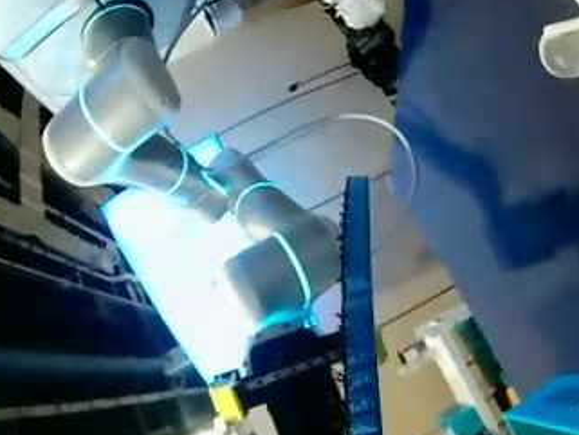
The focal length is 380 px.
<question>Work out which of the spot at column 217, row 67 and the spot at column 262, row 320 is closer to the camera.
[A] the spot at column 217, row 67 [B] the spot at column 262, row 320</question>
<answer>B</answer>
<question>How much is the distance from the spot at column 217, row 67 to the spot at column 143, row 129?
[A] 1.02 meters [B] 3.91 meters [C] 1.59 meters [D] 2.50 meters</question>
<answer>D</answer>
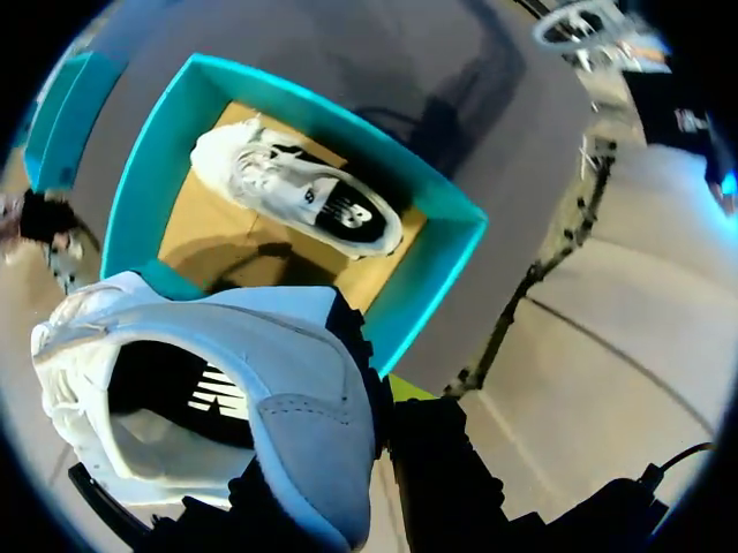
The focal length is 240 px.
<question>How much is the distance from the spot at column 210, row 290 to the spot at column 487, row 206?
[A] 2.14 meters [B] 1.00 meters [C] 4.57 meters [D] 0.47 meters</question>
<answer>D</answer>
